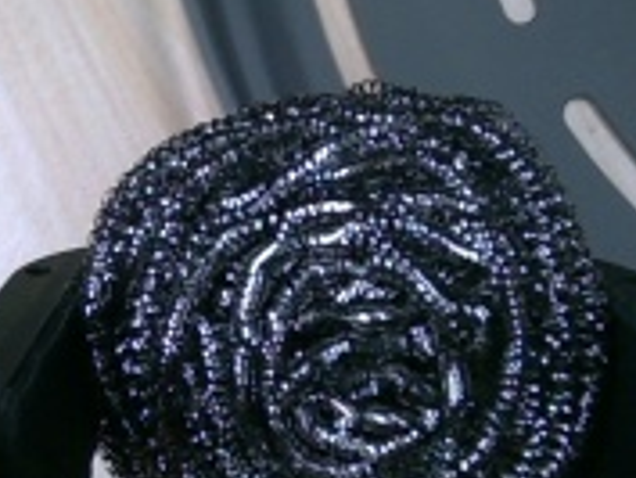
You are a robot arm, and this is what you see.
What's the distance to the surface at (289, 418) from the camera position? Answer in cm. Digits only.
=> 7
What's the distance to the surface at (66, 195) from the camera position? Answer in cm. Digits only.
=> 18
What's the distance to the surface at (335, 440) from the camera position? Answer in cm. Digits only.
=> 7
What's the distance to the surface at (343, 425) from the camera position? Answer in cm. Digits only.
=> 7
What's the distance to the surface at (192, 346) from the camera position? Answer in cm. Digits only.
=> 7
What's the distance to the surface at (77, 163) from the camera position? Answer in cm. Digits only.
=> 18
